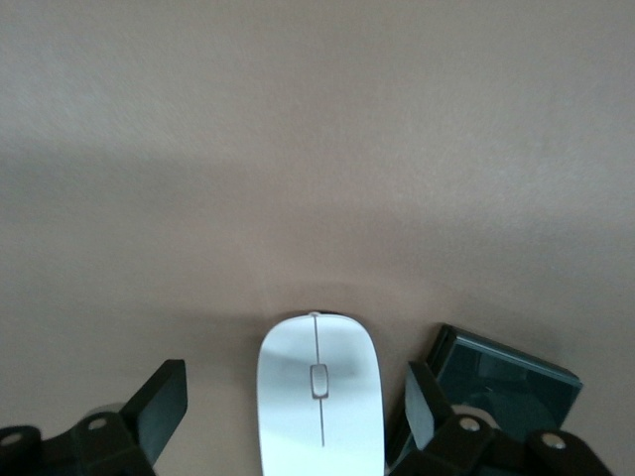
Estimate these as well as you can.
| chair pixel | Not in this picture |
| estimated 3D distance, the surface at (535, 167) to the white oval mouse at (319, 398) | 0.145 m |
